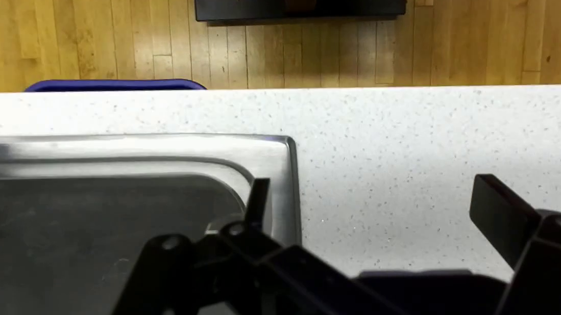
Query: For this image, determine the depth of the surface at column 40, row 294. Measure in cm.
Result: 52.4
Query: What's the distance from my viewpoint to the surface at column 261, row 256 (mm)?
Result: 99
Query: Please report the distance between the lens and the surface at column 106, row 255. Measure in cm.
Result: 51.1
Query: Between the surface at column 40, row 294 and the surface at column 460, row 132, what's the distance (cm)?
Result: 56.2
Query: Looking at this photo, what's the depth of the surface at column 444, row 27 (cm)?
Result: 115.2
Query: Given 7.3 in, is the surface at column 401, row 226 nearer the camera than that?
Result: No
